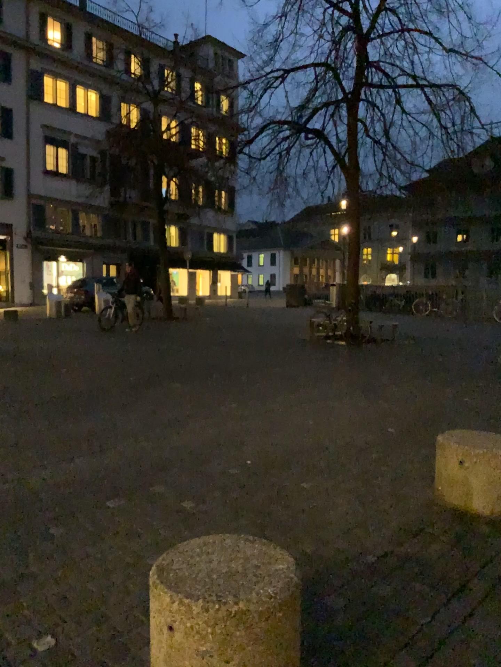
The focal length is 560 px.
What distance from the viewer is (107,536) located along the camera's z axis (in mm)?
2916

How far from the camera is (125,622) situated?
2.18 metres

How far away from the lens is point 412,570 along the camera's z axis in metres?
2.67

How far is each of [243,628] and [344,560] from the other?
4.12 feet

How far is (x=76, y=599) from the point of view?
2.33 metres

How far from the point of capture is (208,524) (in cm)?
311

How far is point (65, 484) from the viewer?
3.62 meters

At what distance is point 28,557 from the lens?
267cm

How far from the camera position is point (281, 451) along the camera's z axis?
455 centimetres

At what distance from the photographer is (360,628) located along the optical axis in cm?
221

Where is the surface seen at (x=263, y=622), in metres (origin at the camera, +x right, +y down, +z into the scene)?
(0.04, 0.89, 1.67)

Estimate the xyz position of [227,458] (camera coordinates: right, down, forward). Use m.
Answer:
(-0.17, 1.03, 4.32)

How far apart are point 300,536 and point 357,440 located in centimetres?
197

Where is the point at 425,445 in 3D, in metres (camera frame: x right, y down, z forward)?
(1.50, 1.02, 4.73)

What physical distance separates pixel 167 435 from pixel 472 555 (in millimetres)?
2812
